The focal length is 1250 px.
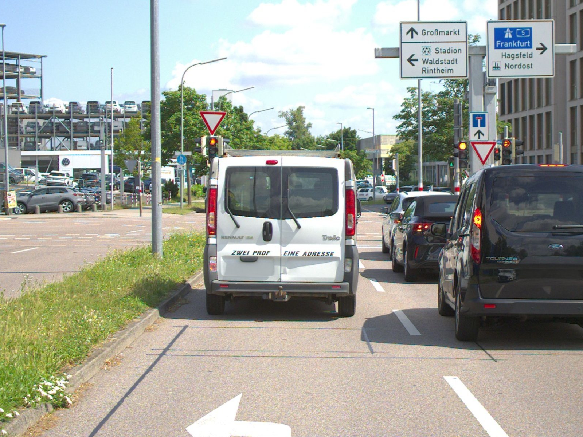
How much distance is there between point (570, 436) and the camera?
7996 mm

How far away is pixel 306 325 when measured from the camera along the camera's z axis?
14587 millimetres

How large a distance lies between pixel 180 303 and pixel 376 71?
22.9 meters

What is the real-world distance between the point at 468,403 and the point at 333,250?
5714mm

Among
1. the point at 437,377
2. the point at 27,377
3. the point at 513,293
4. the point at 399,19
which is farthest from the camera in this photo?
the point at 399,19

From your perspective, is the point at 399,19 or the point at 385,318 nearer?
the point at 385,318

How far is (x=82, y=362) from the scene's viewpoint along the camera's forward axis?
9862 millimetres

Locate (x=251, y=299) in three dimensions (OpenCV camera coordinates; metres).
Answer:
(-0.49, 1.00, 15.41)

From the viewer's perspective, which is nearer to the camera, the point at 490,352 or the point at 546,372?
the point at 546,372

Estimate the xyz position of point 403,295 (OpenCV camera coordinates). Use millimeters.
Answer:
(1701, 1157, 18891)

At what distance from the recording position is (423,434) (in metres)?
7.99

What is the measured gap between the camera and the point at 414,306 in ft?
55.8

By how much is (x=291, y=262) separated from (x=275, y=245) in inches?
10.8

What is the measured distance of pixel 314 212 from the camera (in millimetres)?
17030

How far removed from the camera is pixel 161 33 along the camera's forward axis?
22.9m

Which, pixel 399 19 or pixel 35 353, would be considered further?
pixel 399 19

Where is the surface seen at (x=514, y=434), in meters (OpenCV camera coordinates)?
(1.43, 1.37, 7.98)

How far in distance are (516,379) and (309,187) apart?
4923 mm

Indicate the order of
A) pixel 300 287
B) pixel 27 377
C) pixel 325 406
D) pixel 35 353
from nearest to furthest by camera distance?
pixel 27 377 → pixel 325 406 → pixel 35 353 → pixel 300 287

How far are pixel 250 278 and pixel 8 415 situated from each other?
7.36 meters

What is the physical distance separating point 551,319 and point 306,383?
125 inches

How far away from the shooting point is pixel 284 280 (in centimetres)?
1476

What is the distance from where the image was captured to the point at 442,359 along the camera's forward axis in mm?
11589
